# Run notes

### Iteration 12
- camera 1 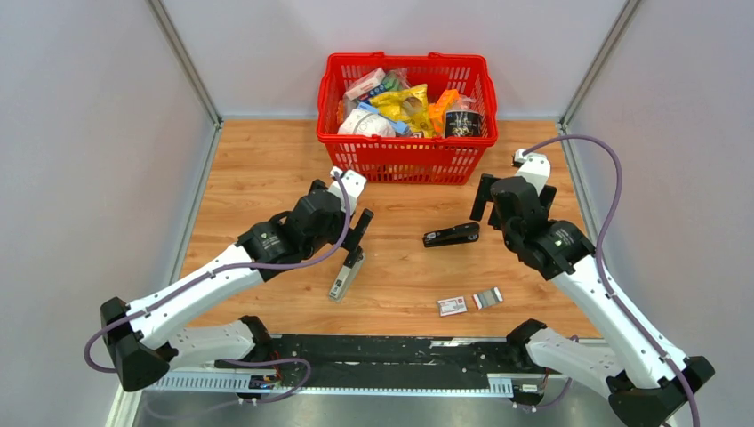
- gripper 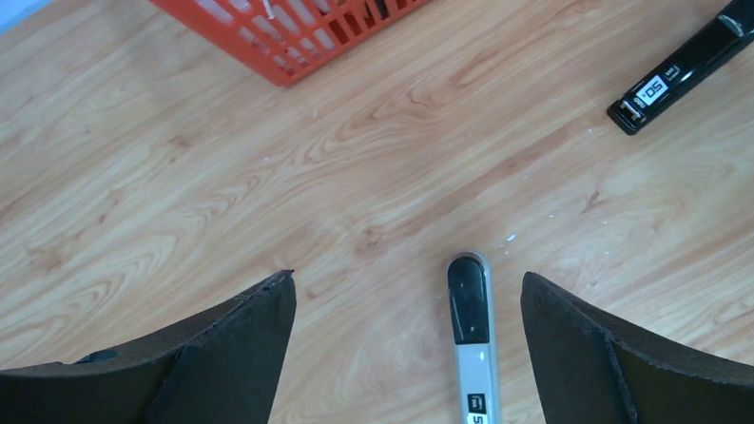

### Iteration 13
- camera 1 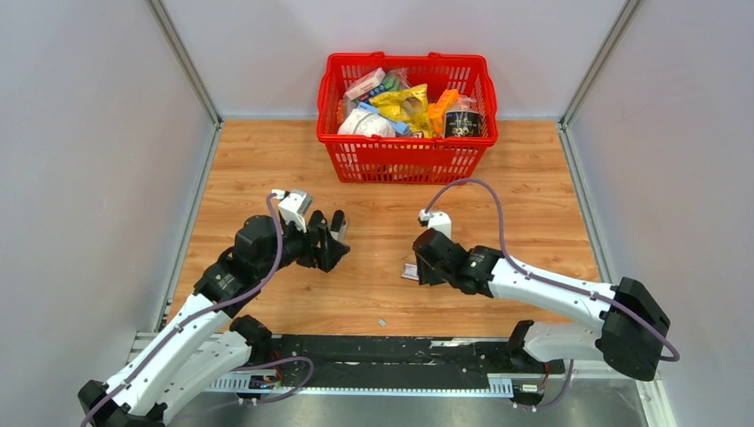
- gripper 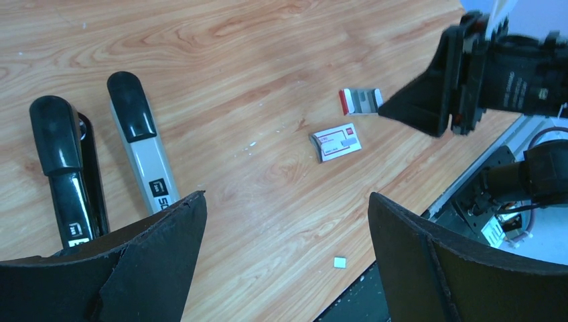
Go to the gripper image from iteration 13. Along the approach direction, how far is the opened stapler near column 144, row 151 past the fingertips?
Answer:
Roughly 0.09 m ahead of the tips.
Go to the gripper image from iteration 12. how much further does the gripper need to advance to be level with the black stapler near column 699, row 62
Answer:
That'd be 0.21 m.
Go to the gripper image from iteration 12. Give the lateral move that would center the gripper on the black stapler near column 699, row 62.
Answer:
Around 0.22 m to the right.
